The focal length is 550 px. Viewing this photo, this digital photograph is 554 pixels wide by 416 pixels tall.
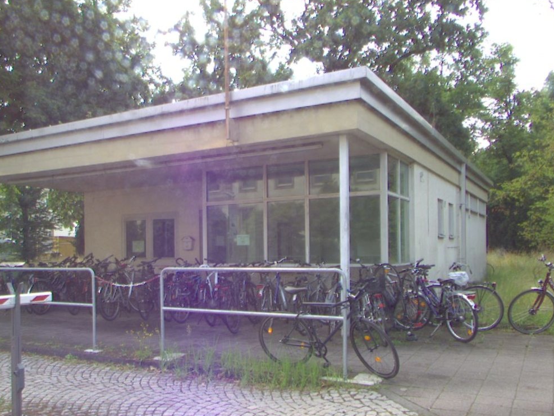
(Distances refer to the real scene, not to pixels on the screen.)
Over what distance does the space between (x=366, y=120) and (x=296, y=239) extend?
689cm

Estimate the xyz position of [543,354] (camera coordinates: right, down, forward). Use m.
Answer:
(3.35, 1.81, 7.51)

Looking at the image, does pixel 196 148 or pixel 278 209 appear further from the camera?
pixel 278 209

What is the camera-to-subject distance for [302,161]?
1098 cm

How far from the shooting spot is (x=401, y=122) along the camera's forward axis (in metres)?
10.6

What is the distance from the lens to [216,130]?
30.9 feet

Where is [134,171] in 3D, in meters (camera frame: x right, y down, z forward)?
(-2.87, -0.73, 10.92)

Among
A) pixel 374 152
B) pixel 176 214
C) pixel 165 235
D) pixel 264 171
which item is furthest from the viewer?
pixel 165 235

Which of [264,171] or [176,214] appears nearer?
[264,171]

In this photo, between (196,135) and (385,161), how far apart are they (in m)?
3.41

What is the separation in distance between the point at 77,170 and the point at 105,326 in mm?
3419

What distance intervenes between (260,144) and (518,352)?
15.3 ft

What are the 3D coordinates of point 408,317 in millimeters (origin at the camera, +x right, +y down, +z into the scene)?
(1879, 1538, 8263)

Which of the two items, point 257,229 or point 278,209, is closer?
point 257,229

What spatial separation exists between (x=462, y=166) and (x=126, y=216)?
9781 millimetres

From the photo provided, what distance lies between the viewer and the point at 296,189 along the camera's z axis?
15651 millimetres

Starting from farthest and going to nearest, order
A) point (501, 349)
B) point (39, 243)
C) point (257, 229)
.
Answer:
point (39, 243) → point (257, 229) → point (501, 349)

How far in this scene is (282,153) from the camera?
957 cm

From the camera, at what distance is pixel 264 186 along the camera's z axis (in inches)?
552

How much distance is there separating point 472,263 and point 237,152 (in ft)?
41.0

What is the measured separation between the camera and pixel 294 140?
29.7 ft

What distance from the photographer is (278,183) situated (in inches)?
579

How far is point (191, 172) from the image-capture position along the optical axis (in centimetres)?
1221
